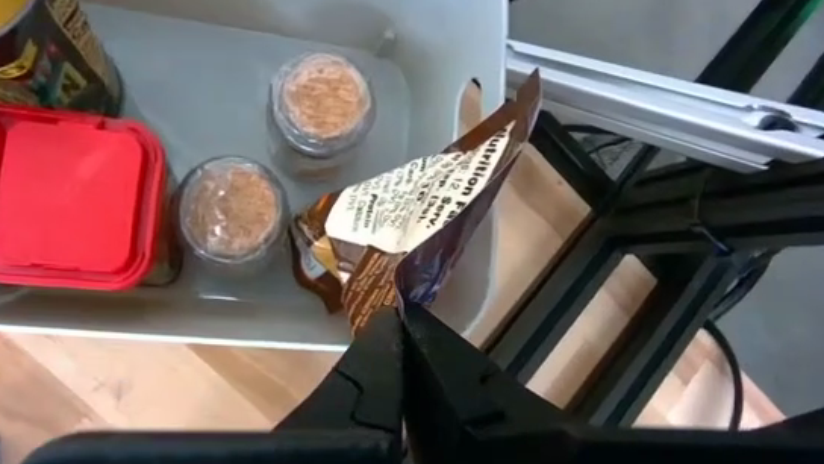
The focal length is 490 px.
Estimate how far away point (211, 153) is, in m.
0.218
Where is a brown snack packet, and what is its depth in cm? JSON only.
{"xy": [382, 234], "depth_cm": 13.0}
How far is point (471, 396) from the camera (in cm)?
6.6
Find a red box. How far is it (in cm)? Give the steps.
Pixel: (18, 190)
Opposite edges: (4, 282), (28, 108)
Apparent span = √((28 - 4)² + (282 - 108)²) = 176 px
Actual span ≈ 4.6 cm
Depth = focal length · actual span / apparent span = 490 · 4.6 / 176 = 12.8 cm
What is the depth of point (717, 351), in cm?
26.3
